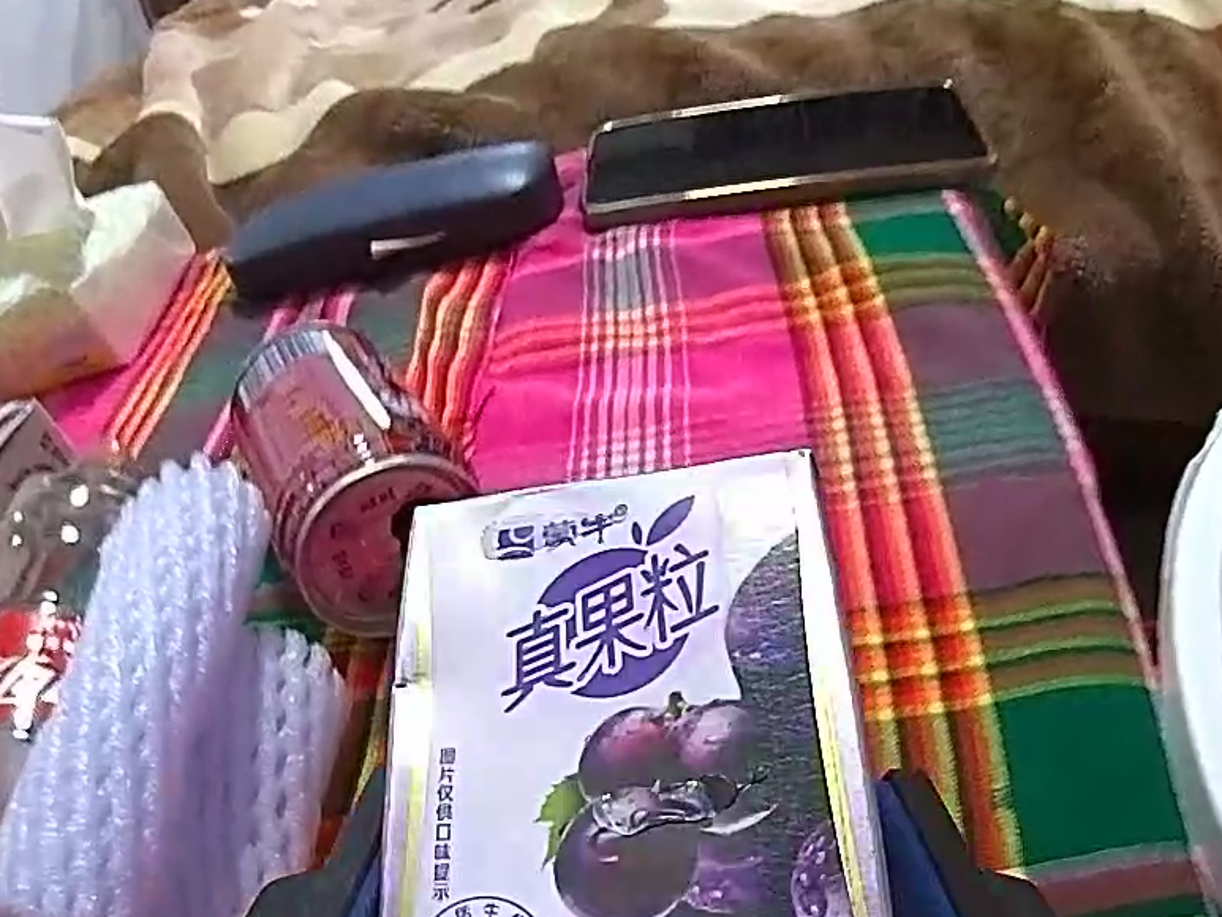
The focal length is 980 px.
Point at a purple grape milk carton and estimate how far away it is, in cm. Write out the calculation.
Position in the image: (633, 704)
Endpoints: (388, 795), (862, 760)
Size in the image = sqrt((862 - 388)**2 + (795 - 760)**2) = 475 px
Actual size ~ 4.8 cm
Depth = focal length * actual size / size in the image = 980 * 4.8 / 475 = 9.9 cm
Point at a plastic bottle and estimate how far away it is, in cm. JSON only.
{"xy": [5, 686], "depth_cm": 16.9}
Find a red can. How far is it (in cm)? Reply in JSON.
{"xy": [331, 465], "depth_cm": 20.4}
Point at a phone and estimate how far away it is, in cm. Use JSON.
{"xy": [789, 152], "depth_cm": 34.3}
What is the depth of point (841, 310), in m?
0.282
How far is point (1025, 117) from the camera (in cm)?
49.5
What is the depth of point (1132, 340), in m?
0.498
